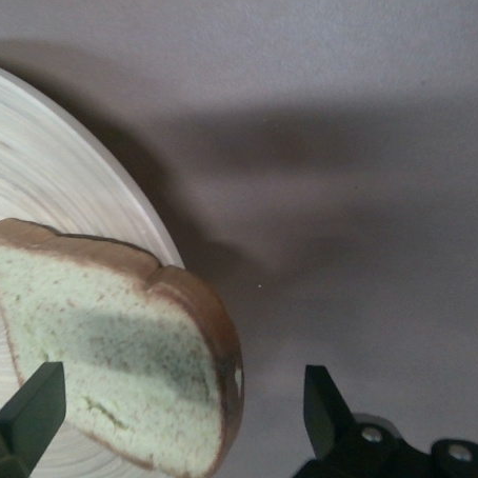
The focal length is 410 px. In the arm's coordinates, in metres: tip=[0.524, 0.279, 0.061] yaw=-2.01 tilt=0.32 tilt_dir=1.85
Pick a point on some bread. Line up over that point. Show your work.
Bread: at (143, 338)
Where the gripper would land: (188, 375)
Error right in the picture ≈ -0.020 m
Error up in the picture ≈ 0.012 m
Picture right, in the arm's axes = (cos(yaw), sin(yaw)) = (cos(-2.01), sin(-2.01)) = (-0.425, -0.905)
Picture up, in the arm's axes = (-sin(yaw), cos(yaw)) = (0.905, -0.425)
Move = error right × picture right + error up × picture up = -0.020 × (-0.425, -0.905) + 0.012 × (0.905, -0.425) = (0.019, 0.013) m
Target = tip + move = (0.524, 0.279) + (0.019, 0.013) = (0.543, 0.292) m
Length of the move = √(0.019² + 0.013²) = 0.023 m
Lined up before the move (within 0.02 m)? 0.023 ≥ 0.02, so no
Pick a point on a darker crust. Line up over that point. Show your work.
Darker crust: at (172, 282)
Where the gripper would land: (188, 375)
Error right in the picture ≈ -0.007 m
Error up in the picture ≈ 0.038 m
Picture right, in the arm's axes = (cos(yaw), sin(yaw)) = (cos(-2.01), sin(-2.01)) = (-0.425, -0.905)
Picture up, in the arm's axes = (-sin(yaw), cos(yaw)) = (0.905, -0.425)
Move = error right × picture right + error up × picture up = -0.007 × (-0.425, -0.905) + 0.038 × (0.905, -0.425) = (0.037, -0.010) m
Target = tip + move = (0.524, 0.279) + (0.037, -0.010) = (0.561, 0.269) m
Length of the move = √(0.037² + (-0.010)²) = 0.038 m
Lined up before the move (within 0.02 m)? 0.038 ≥ 0.02, so no
